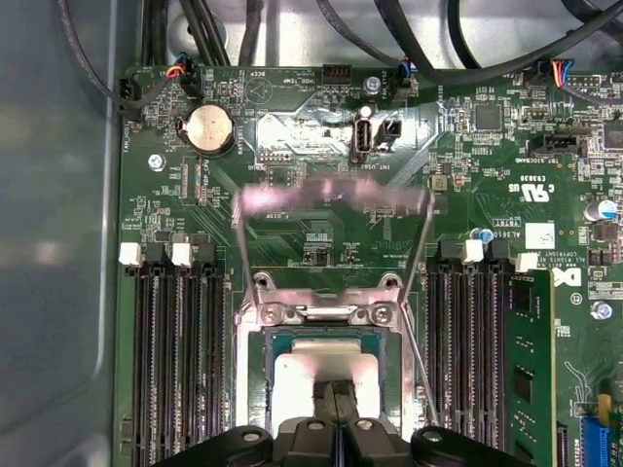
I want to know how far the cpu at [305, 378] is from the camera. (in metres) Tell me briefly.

The z-distance from the camera to the cpu at [305, 378] is 0.158 m.

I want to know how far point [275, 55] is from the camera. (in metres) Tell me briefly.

The z-distance from the camera to point [275, 55] is 0.188 m.

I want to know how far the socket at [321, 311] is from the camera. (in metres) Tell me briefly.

The z-distance from the camera to the socket at [321, 311] is 0.162 m.

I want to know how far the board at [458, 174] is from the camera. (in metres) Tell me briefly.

The z-distance from the camera to the board at [458, 174] is 0.171 m.

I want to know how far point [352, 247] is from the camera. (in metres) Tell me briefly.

The z-distance from the camera to point [352, 247] is 0.169 m.

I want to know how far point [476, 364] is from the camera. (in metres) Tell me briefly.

The z-distance from the camera to point [476, 364] is 0.164 m.

